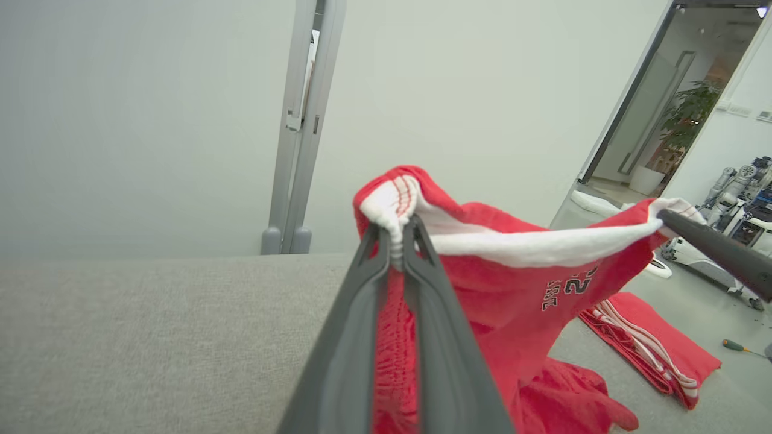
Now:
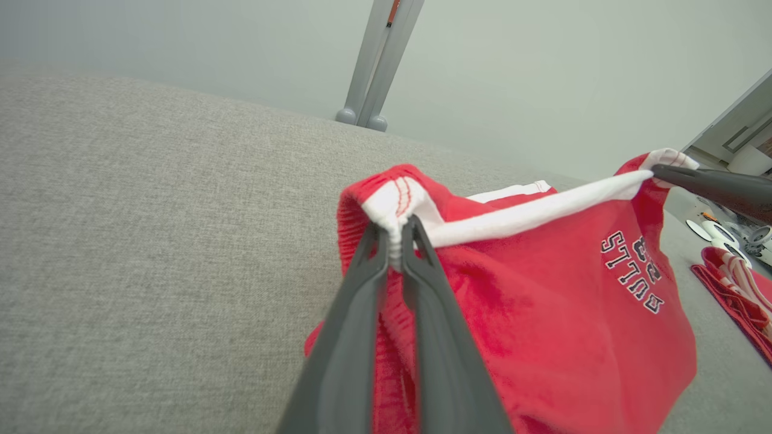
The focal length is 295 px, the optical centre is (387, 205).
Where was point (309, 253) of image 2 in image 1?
[220, 398]
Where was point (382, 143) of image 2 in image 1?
[291, 271]
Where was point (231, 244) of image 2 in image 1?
[155, 407]
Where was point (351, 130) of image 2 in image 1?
[264, 264]
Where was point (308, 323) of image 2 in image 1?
out of view
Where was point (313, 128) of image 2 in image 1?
[227, 273]
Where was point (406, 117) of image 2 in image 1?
[328, 221]
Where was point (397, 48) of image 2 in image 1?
[305, 171]
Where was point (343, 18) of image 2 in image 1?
[254, 158]
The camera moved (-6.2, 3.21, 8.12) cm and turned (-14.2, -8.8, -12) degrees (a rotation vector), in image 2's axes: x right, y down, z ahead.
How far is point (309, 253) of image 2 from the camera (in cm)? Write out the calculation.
In image 1: (220, 398)
Lens distortion: too large to triangulate
Estimated depth: about 16.9 cm
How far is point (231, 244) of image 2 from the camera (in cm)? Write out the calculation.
In image 1: (155, 407)
Lens distortion: too large to triangulate
Estimated depth: about 15.7 cm
